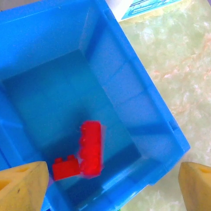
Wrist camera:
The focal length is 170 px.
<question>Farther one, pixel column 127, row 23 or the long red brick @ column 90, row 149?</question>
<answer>Pixel column 127, row 23</answer>
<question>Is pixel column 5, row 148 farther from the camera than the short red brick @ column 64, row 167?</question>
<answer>No</answer>
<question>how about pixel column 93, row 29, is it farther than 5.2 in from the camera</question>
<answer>Yes</answer>
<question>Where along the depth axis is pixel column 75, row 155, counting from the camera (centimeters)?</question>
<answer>Approximately 25.5 cm</answer>
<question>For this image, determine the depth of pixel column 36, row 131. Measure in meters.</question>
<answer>Approximately 0.246 m</answer>
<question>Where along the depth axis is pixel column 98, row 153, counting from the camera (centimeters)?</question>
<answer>Approximately 22.0 cm</answer>
